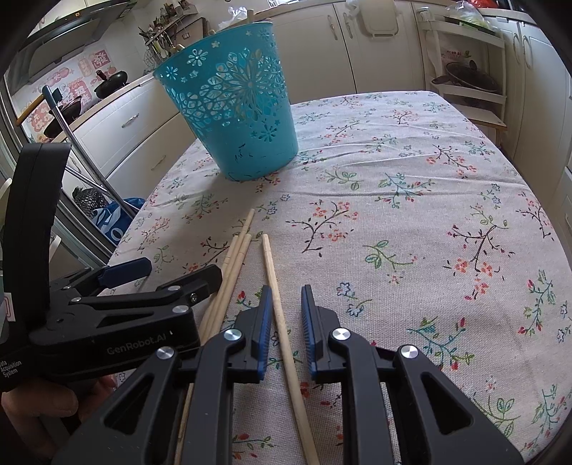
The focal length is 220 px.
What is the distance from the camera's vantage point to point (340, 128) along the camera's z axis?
260mm

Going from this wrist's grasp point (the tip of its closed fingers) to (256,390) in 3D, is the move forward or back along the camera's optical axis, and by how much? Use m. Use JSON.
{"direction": "back", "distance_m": 0.029}

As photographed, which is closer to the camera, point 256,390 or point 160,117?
point 256,390

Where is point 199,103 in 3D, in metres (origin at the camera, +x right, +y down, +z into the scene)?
(-0.080, -0.124, 0.160)

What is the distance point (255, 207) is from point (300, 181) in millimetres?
51

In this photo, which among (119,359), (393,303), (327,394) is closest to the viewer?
(119,359)

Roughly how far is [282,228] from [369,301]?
0.089m

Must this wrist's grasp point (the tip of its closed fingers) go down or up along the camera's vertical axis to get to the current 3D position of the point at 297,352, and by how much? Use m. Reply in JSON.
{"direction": "down", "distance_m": 0.026}

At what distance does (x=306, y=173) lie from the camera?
8.41 inches

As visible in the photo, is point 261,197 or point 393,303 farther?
point 261,197

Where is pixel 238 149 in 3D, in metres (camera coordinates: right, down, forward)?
(-0.049, -0.091, 0.205)

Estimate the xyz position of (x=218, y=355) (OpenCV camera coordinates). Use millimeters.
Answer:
(-24, 40, 66)

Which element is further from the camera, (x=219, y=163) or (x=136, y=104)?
(x=136, y=104)

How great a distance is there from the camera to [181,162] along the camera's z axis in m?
0.353

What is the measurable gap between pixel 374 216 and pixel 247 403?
0.492ft

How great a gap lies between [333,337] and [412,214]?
11.5cm

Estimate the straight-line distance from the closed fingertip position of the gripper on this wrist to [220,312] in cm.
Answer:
4.8

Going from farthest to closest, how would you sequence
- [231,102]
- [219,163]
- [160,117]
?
[160,117]
[219,163]
[231,102]

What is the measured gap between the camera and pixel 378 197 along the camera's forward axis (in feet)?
0.541

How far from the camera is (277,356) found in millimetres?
112

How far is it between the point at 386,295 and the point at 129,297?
0.138 m

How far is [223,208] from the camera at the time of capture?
21.9 centimetres

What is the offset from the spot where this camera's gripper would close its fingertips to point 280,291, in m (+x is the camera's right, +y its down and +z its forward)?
(-0.006, -0.003, 0.011)

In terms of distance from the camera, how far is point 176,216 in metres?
0.240

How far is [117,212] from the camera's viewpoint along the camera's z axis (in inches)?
21.73

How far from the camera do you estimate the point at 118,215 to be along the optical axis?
1.808 feet

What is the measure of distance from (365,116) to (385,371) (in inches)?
12.25
